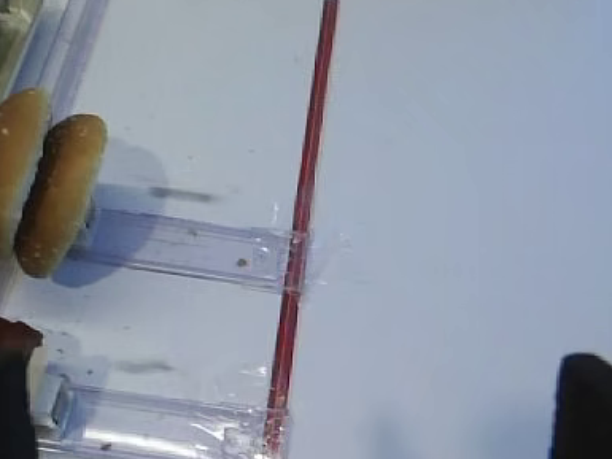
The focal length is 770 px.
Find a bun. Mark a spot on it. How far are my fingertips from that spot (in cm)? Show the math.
Where the fingertips would meet: at (292, 411), depth ≈ 11.9 cm
Bun: at (75, 142), depth ≈ 39.8 cm
Ahead = object depth - fingertip depth = 39.8 - 11.9 = 27.9 cm
Right of the fingertips ≈ -11.1 cm
Down from the fingertips ≈ -6.1 cm
Distance = sqrt(ahead^2 + right^2 + down^2) = sqrt(27.9^2 + (-11.1)^2 + (-6.1)^2) = 30.6 cm
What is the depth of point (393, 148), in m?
0.517
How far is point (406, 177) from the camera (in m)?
0.506
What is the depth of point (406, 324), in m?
0.451
